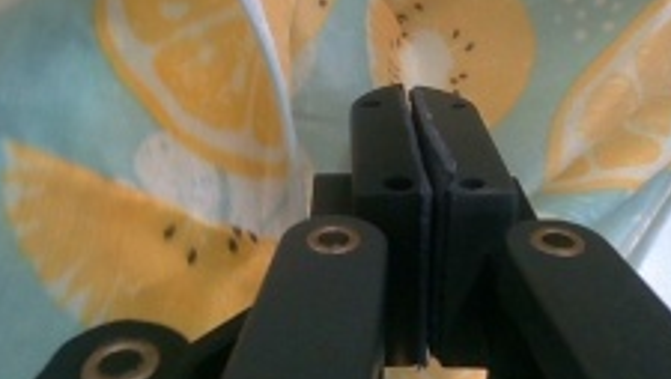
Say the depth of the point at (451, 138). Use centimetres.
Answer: The point at (451, 138) sits about 9.5 cm away.
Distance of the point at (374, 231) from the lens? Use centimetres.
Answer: It's roughly 7.9 cm from the lens.
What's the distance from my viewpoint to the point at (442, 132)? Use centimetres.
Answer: Somewhere near 9.7 cm.
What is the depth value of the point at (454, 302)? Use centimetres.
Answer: It's about 8.5 cm away.
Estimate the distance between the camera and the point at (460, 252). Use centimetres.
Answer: It's roughly 8.3 cm from the lens.
